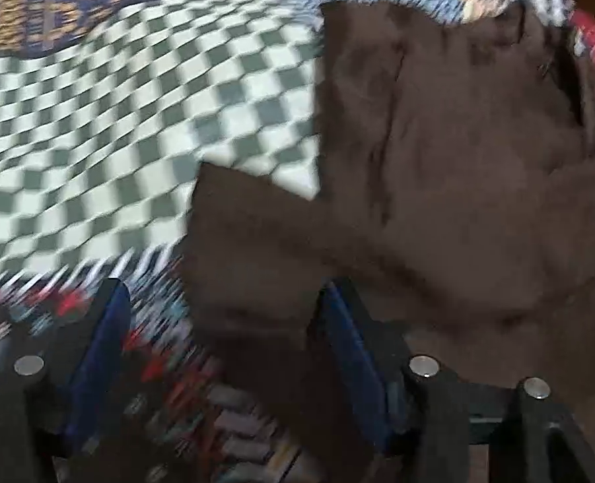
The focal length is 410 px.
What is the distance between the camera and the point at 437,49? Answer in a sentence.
The distance from the camera to the point at 437,49 comes out to 18.7cm.
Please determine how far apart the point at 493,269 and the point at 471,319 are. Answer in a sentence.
Measured in 3D, the distance from the point at 493,269 to the point at 471,319 is 2.3cm.
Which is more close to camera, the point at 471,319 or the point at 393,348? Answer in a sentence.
Depth-wise, of the point at 471,319 and the point at 393,348, the nearer is the point at 393,348.
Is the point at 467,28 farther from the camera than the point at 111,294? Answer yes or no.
yes
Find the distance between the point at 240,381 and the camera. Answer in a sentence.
The picture puts the point at 240,381 at a depth of 13.5cm.
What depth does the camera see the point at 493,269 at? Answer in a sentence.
The point at 493,269 is at a depth of 15.3cm.
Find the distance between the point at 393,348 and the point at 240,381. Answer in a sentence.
The straight-line distance between the point at 393,348 and the point at 240,381 is 6.7cm.
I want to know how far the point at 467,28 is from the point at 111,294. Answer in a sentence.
A string stretched from the point at 467,28 to the point at 111,294 would measure 24.4cm.
